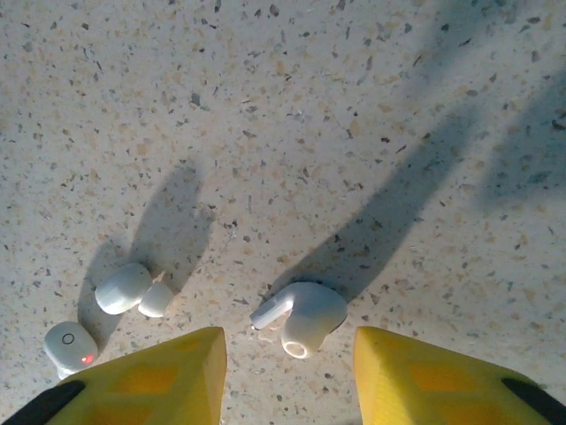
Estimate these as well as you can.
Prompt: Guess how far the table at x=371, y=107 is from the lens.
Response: I'd estimate 95 millimeters.

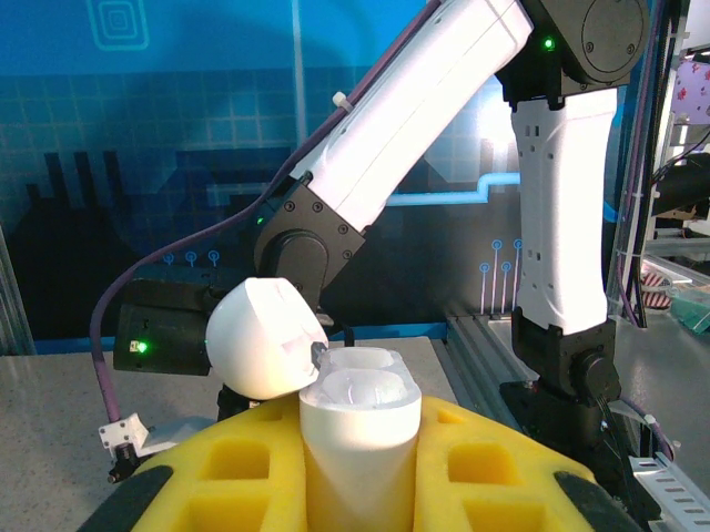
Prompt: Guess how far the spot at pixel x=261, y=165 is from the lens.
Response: I'd estimate 659 millimeters.

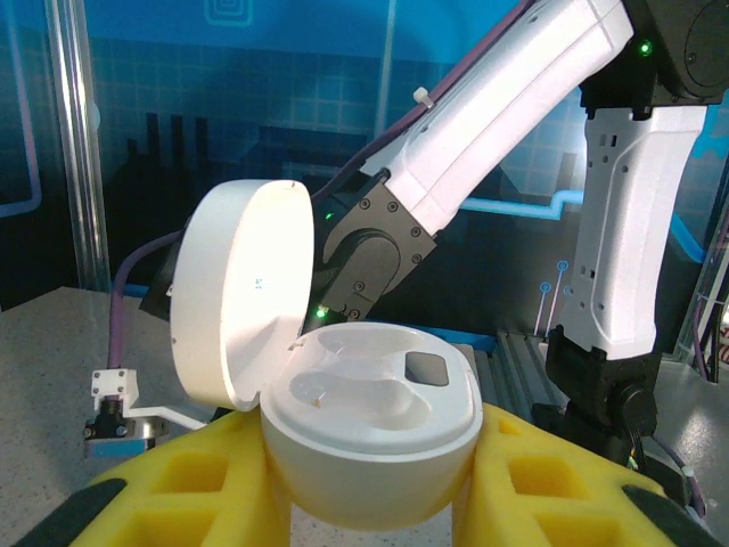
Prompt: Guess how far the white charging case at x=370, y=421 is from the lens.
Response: I'd estimate 68 millimeters.

